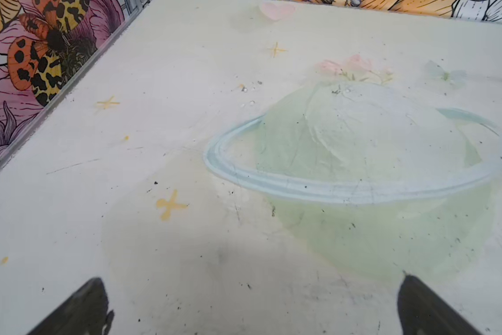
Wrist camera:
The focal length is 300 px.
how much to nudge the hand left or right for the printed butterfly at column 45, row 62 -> Left 24.5 centimetres.
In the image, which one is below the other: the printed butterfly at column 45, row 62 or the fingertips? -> The fingertips.
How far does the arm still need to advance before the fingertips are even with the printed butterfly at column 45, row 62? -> 29.0 centimetres.
